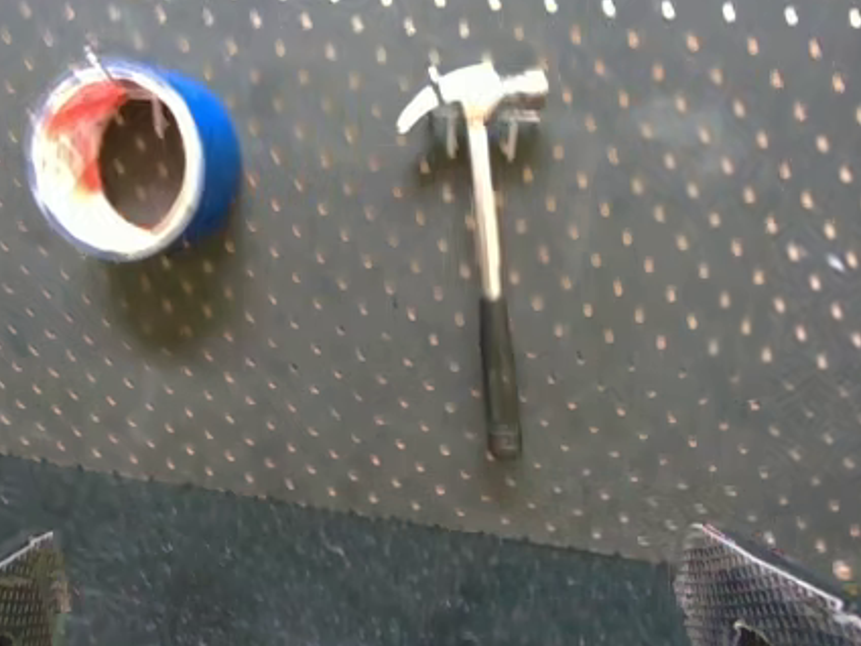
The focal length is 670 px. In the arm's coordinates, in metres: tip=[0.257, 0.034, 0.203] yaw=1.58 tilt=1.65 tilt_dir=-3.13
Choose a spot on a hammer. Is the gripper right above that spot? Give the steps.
Hammer: at (484, 248)
Spot straight below the gripper: below the picture
Offset right in the picture ≈ 0.052 m
Offset up in the picture ≈ 0.239 m
Picture right, in the arm's axes = (cos(yaw), sin(yaw)) = (cos(1.58), sin(1.58)) = (-0.009, 1.000)
Picture up, in the arm's axes = (-sin(yaw), cos(yaw)) = (-1.000, -0.009)
Move = offset right × picture right + offset up × picture up = 0.052 × (-0.009, 1.000) + 0.239 × (-1.000, -0.009) = (-0.239, 0.050) m
Target = tip + move = (0.257, 0.034) + (-0.239, 0.050) = (0.018, 0.084) m
Distance to move = √((-0.239)² + 0.050²) = 0.244 m
Lined up (within 0.02 m)? 0.244 ≥ 0.02, so no
